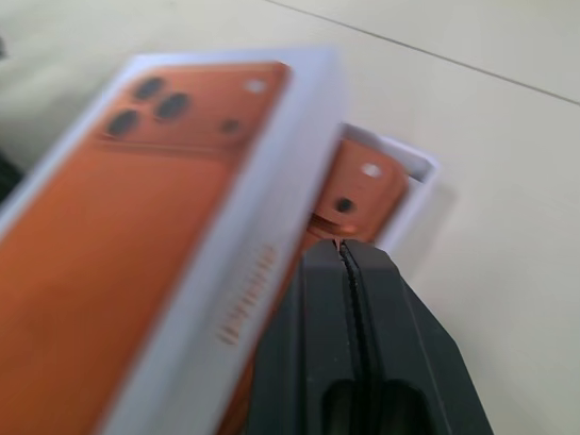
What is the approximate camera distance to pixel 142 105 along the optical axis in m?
0.161

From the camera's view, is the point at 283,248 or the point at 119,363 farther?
the point at 283,248

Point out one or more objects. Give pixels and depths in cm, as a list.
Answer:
- white box (423, 168): 17.5 cm
- phone (354, 198): 15.3 cm

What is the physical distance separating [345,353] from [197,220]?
0.067m

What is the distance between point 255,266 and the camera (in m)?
0.116

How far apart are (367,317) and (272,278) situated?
0.197 feet

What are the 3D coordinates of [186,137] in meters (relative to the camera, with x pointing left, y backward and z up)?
(0.034, -0.139, 0.026)

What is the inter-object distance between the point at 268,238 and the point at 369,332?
0.200 feet

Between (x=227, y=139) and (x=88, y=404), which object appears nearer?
(x=88, y=404)

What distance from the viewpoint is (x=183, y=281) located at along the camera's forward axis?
0.346ft

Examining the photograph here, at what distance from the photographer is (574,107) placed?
21.1 cm

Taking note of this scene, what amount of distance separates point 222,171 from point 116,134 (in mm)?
56

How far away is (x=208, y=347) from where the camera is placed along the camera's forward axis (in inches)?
4.06

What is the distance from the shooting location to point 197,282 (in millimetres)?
105

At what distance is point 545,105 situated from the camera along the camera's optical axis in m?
0.213

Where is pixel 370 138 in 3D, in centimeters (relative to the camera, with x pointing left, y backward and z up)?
(-3.5, -18.0, 3.4)

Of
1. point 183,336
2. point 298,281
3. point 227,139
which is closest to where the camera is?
point 298,281

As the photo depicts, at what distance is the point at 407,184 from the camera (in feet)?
0.529
